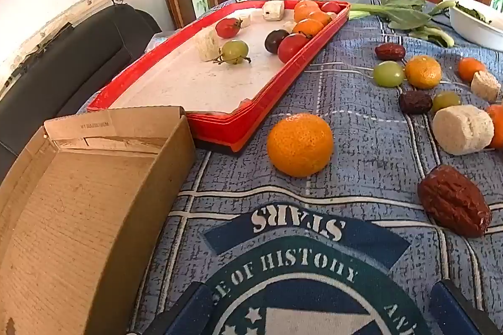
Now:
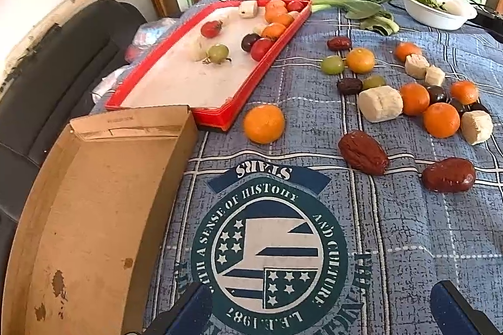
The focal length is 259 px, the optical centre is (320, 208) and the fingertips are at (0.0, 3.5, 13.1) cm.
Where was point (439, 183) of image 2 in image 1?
out of view
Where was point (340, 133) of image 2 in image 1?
[414, 168]
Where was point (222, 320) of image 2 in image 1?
out of view
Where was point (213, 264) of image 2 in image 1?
out of view
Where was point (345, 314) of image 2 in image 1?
out of view
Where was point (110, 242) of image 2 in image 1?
[63, 292]
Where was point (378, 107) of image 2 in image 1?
[467, 133]
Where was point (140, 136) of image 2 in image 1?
[119, 150]
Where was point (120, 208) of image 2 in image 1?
[79, 247]
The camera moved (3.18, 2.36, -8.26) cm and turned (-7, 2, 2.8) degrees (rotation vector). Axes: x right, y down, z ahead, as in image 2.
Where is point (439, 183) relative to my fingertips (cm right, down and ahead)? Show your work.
In image 1: out of view, so can't triangulate
Estimated depth ≈ 19.0 cm
Right of the camera ≈ 9.4 cm
Down from the camera ≈ -2.0 cm
Offset = (right, down, depth) - fingertips = (9.4, -2.0, 19.0) - (0.0, 3.5, 13.1) = (9.4, -5.5, 5.9) cm
Between the fingers? no
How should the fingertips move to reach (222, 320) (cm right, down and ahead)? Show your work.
In image 1: out of view, so can't triangulate
Estimated depth ≈ 16.0 cm
Right of the camera ≈ -6.9 cm
Down from the camera ≈ 7.8 cm
Offset = (right, down, depth) - fingertips = (-6.9, 7.8, 16.0) - (0.0, 3.5, 13.1) = (-6.9, 4.3, 2.9) cm
Between the fingers? no
